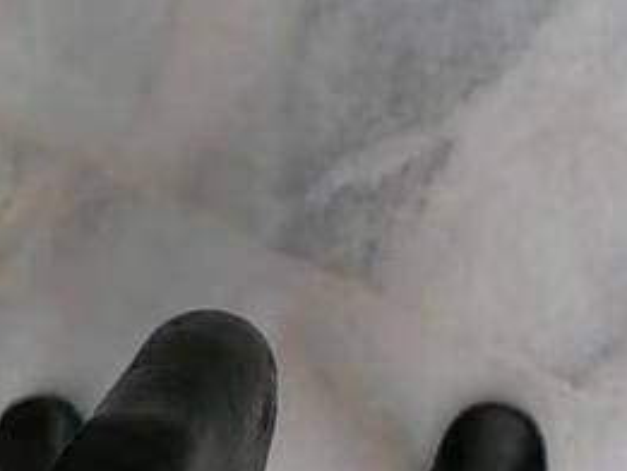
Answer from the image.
The distance between the camera and the marble floor @ (623, 20) comes out to 0.624 m.
The camera sees the spot at pixel (44, 407) at a depth of 0.673 m.
The image puts the spot at pixel (395, 364) at a depth of 0.638 m.
